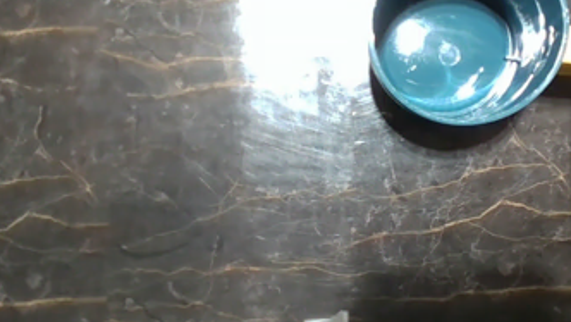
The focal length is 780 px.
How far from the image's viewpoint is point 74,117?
437 millimetres

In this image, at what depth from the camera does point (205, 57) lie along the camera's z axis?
0.43 meters

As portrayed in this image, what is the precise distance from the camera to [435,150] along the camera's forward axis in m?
0.42

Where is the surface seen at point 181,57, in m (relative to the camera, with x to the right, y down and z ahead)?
(-0.056, -0.056, 0.430)

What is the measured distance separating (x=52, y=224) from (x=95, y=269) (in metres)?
0.03

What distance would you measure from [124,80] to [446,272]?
0.20 metres

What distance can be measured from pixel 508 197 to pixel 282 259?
128 millimetres

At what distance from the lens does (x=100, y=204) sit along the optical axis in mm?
437

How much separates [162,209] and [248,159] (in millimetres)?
54

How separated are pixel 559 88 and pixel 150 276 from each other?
0.805 ft

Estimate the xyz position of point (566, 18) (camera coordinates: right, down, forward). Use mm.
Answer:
(114, -58, 306)

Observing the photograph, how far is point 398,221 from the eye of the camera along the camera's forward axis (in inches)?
16.64

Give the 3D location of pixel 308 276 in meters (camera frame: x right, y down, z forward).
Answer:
(0.013, 0.063, 0.428)

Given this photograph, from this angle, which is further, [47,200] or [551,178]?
[47,200]

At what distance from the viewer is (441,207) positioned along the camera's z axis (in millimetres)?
420

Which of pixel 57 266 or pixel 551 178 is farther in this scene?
pixel 57 266

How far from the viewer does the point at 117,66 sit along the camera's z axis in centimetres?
43.3

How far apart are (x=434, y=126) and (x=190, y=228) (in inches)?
5.69

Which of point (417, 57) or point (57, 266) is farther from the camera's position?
point (57, 266)

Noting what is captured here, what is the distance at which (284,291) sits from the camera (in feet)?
1.41

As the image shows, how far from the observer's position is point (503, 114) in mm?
315
